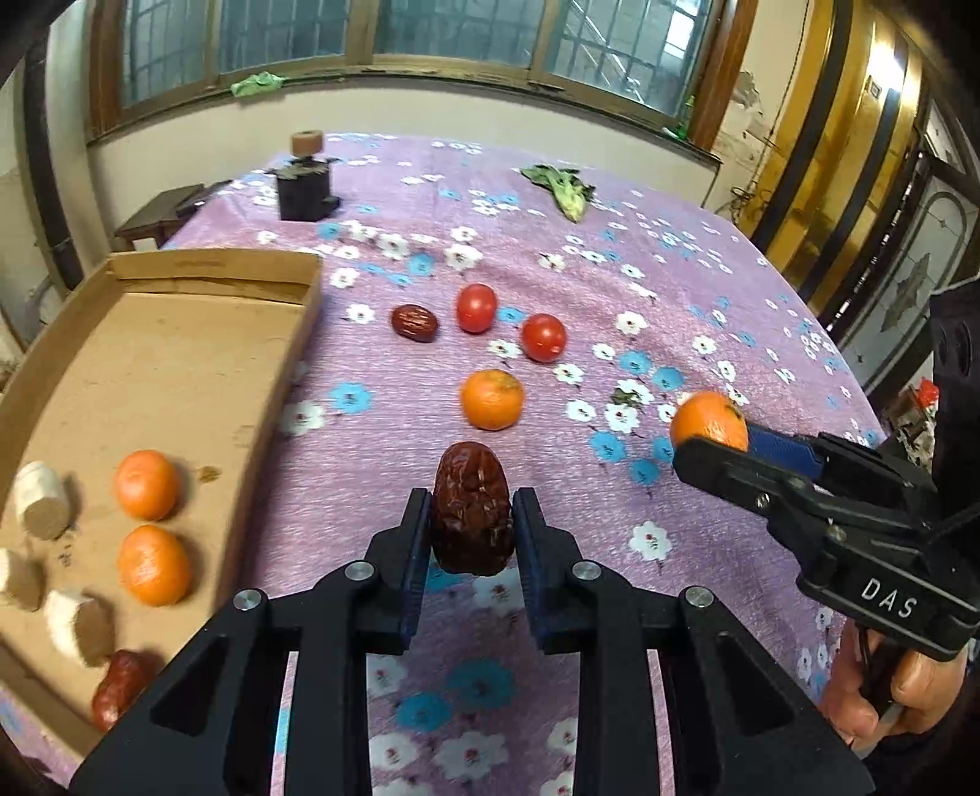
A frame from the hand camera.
The camera sees the wrinkled dark red date seen at (471, 529) at a depth of 10 cm.
As for the cardboard tray and the leafy green vegetable seen at (569, 191), the farther away is the leafy green vegetable.
